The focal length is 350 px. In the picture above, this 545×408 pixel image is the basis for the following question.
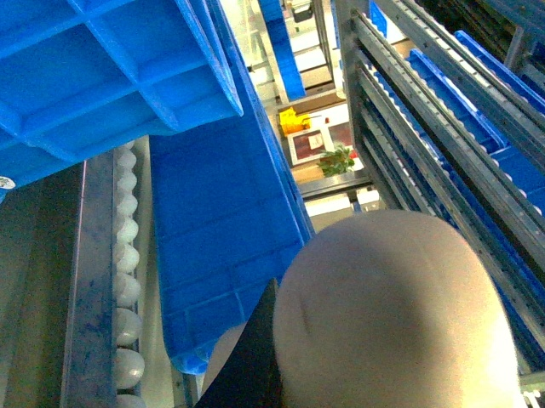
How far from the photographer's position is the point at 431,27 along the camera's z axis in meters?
0.647

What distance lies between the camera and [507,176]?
2.144ft

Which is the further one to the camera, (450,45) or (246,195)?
(450,45)

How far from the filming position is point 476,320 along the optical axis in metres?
0.063

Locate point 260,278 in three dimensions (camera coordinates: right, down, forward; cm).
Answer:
(-2.0, 6.3, 33.3)

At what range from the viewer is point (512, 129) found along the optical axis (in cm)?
47.4

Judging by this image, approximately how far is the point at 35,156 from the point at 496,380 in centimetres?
17.0

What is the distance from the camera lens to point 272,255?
34.1cm

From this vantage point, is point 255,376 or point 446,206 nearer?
point 255,376

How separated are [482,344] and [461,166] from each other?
2.472 ft

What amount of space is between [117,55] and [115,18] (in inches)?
0.40

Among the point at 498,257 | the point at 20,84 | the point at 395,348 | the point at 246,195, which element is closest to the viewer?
the point at 395,348

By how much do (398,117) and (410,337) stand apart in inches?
37.83

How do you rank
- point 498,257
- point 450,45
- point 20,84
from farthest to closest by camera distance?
1. point 498,257
2. point 450,45
3. point 20,84

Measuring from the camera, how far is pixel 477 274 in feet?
0.221

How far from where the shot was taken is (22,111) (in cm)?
12.1

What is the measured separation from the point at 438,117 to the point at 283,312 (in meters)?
0.734

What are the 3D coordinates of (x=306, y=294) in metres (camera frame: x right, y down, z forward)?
(0.006, 0.017, 0.074)

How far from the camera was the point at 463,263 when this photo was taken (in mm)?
68

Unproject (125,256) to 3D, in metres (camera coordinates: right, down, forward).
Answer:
(-0.165, 0.046, 0.364)

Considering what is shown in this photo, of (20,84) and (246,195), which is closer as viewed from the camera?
(20,84)

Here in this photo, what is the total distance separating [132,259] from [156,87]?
1.073 feet

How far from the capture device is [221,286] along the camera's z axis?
13.26 inches
